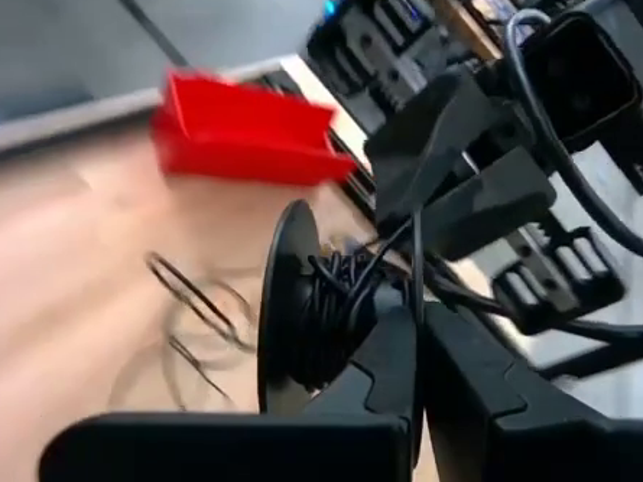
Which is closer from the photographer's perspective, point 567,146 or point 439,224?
point 439,224

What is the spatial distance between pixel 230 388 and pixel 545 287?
0.42m

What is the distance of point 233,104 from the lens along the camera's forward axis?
0.67m

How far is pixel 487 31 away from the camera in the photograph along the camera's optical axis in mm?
1994

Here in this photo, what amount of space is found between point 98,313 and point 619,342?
0.73 metres

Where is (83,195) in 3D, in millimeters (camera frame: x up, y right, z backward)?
(52, -272, -565)

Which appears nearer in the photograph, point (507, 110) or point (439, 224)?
point (439, 224)

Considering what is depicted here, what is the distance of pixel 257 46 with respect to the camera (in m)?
2.28

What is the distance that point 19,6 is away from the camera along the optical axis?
5.265 ft

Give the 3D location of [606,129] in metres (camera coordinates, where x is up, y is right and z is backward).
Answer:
(0.048, 0.123, -0.190)

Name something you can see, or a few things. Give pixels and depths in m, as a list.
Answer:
- spool (296,325): 0.130 m

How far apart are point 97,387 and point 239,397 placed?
0.480 ft

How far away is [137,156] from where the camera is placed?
2.089 ft

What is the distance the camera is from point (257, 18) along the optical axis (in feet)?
7.92

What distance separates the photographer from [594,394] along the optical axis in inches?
97.45

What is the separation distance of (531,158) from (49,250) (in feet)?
1.62

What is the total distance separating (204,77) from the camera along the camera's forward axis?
2.035ft

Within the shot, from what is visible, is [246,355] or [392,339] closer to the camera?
[392,339]
